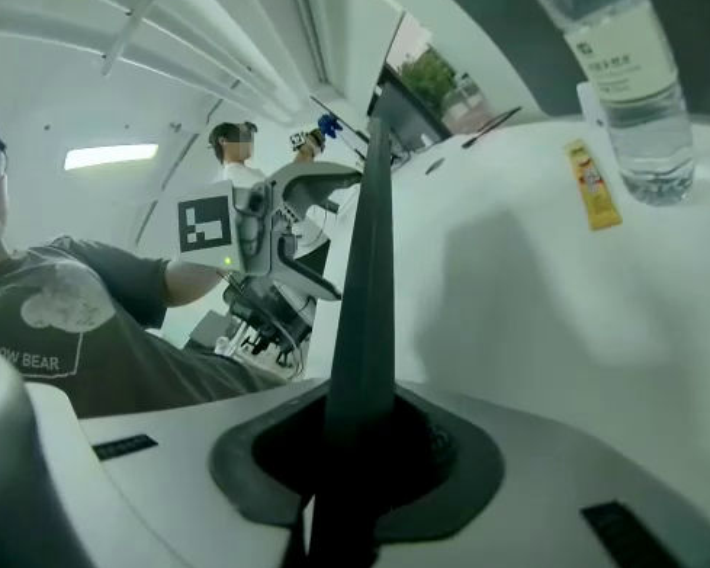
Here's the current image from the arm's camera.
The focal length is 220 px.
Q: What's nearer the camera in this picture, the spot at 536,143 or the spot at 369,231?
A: spot at 369,231
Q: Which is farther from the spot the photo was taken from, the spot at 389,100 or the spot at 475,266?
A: spot at 389,100
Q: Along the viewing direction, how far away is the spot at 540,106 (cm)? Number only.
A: 19.1
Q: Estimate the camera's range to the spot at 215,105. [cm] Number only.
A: 253.8
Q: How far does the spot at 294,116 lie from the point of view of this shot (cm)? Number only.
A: 249.3
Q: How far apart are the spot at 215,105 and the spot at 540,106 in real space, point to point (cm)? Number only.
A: 425.5
